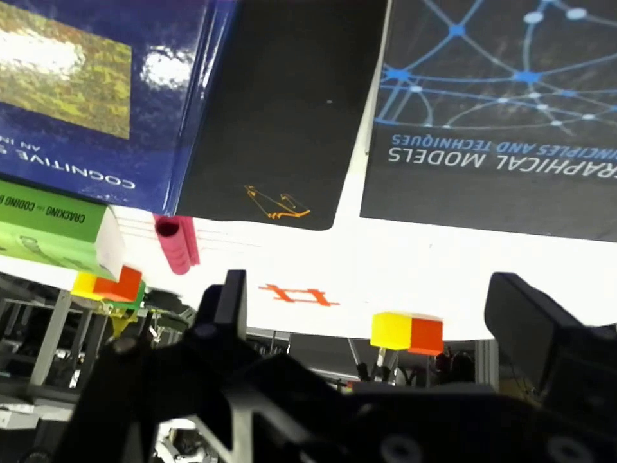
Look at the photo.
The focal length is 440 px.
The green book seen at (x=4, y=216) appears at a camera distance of 41.3 centimetres.
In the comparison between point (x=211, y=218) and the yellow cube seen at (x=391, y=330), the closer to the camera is point (x=211, y=218).
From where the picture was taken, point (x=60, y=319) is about 283.0 centimetres away.
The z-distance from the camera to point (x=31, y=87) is 21.1 centimetres.
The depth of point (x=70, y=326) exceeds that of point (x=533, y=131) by 360.1 centimetres.
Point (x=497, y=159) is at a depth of 20.2 centimetres.
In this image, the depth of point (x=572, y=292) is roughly 53.1 centimetres.
